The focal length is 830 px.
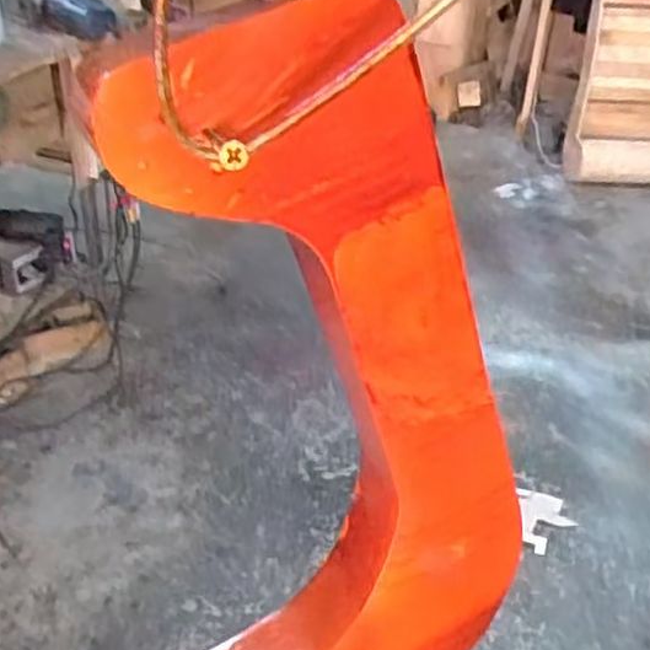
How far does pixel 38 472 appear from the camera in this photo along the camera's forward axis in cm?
168.5

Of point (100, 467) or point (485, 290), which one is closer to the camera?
point (100, 467)

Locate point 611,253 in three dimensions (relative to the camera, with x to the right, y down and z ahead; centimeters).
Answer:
(85.1, -21.1, 244.5)

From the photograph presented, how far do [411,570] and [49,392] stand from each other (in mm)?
1706

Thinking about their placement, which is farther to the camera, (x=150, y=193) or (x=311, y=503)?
(x=311, y=503)

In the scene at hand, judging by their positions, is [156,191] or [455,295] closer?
[156,191]

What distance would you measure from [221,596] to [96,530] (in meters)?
0.305

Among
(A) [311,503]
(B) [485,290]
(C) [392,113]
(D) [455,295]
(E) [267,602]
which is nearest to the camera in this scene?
(C) [392,113]

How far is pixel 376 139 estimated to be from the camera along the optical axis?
285mm

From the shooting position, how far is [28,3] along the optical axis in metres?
1.825

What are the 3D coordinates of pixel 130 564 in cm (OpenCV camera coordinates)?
(-36.0, 44.5, 153.4)

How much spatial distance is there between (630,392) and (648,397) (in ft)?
0.131

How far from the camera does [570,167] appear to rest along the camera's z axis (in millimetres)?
2817

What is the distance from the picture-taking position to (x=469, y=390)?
34.6 centimetres

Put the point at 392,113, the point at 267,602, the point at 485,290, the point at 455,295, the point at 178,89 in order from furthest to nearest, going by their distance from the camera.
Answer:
the point at 485,290 → the point at 267,602 → the point at 455,295 → the point at 392,113 → the point at 178,89

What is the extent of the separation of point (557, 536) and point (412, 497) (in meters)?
1.373

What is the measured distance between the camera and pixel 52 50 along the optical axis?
1.706 metres

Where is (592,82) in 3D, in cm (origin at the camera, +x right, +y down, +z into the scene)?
(85.7, -77.3, 265.8)

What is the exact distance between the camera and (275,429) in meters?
1.840

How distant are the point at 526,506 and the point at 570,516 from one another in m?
0.090

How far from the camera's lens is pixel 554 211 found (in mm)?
2651

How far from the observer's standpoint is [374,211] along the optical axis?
29.6 cm

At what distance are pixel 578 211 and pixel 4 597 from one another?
201.1 cm
